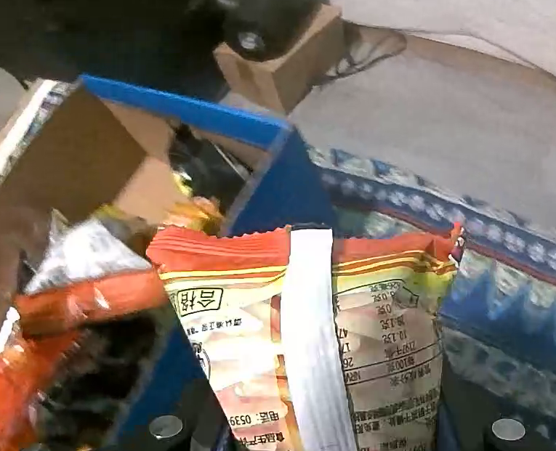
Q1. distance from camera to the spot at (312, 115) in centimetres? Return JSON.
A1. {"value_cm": 88.4}

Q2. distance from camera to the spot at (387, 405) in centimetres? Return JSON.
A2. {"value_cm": 8.1}

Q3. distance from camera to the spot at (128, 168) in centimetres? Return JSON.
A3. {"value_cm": 41.0}

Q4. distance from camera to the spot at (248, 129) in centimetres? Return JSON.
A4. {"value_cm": 24.6}

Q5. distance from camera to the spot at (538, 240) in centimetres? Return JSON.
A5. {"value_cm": 24.9}

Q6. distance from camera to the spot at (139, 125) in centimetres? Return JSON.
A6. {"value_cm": 35.6}

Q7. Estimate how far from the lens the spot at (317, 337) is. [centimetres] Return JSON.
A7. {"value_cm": 8.2}

